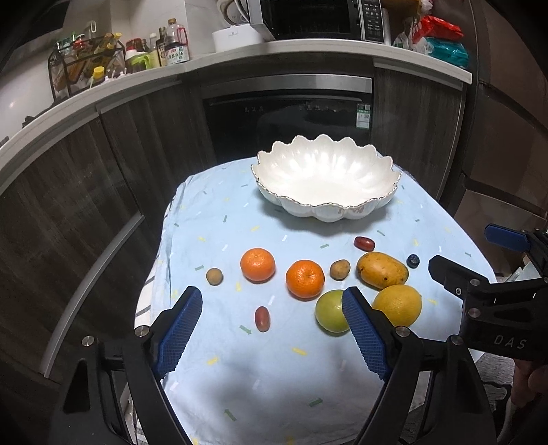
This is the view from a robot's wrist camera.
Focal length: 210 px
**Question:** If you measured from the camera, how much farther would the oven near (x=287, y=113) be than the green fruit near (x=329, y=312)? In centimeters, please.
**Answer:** 40.6 centimeters.

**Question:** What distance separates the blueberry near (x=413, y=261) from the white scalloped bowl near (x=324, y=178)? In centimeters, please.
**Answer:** 26.1 centimeters.

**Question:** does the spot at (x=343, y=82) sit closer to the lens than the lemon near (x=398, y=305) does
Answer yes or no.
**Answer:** No.

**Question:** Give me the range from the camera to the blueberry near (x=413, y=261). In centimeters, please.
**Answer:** 25.6 centimeters.

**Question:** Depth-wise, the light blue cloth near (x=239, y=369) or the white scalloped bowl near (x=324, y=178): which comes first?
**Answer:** The light blue cloth.

